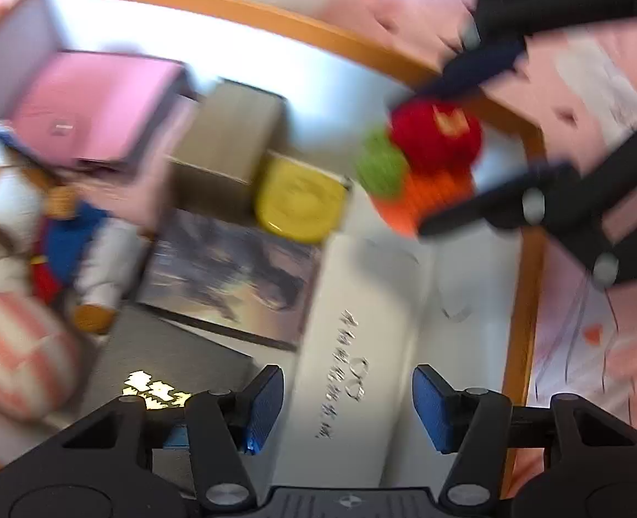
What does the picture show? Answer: Black gripper jaws are seen over a wood-edged tray or drawer of small items, including boxes, a pink case, a round yellow object and a colourful knitted item, with pink patterned fabric beside it.
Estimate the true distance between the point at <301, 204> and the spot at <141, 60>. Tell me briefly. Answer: roughly 121 mm
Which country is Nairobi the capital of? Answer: Nairobi is the capital of Kenya.
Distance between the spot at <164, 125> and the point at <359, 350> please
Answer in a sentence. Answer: It comes to 150 mm.
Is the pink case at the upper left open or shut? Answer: The pink case is shut.
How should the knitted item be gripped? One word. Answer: Gently
